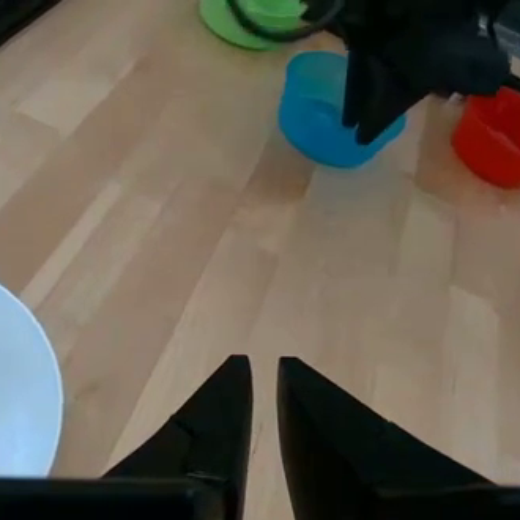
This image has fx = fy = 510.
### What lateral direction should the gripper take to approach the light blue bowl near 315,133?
right

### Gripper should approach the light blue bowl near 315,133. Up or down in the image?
up

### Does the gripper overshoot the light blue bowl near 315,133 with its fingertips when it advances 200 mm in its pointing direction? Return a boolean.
false

